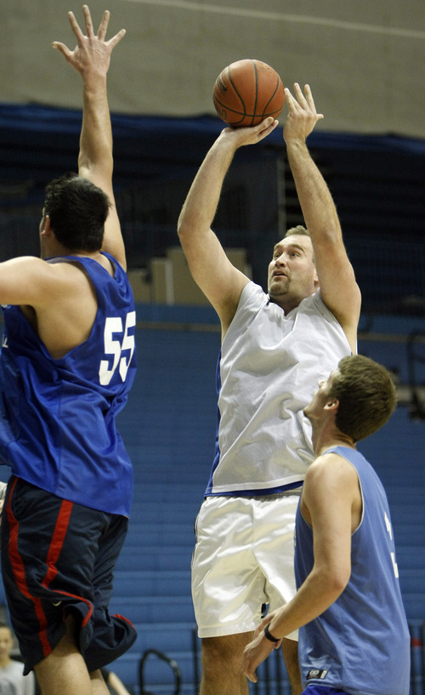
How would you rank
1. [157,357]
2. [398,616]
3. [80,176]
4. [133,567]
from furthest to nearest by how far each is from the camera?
[157,357] → [133,567] → [80,176] → [398,616]

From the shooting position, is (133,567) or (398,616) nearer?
(398,616)

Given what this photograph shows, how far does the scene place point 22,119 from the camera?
23047mm

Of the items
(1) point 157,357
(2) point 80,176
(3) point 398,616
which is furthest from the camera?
(1) point 157,357

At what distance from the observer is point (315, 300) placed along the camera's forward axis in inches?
314

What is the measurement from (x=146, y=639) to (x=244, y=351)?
9735mm

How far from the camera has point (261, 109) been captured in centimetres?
845

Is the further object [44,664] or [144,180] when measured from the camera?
[144,180]

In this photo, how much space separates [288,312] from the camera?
8195 mm

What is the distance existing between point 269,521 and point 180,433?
19.6 metres

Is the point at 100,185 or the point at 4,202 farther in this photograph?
the point at 4,202

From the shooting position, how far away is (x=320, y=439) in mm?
5637

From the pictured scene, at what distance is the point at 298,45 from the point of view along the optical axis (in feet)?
76.4

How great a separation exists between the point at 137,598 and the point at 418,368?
14.9 meters

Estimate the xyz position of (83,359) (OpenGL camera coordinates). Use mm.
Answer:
(-440, -41, -6336)

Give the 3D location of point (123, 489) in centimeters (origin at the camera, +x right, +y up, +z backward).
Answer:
(-31, -49, -641)

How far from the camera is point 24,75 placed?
70.9 ft

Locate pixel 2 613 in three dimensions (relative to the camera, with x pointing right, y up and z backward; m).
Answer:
(-1.84, -2.33, -16.23)

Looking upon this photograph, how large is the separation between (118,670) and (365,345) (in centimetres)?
1705

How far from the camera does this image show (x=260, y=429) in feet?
24.7

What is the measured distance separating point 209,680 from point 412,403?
21965 mm

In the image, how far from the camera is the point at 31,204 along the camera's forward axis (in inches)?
1307

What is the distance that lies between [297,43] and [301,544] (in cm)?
1829
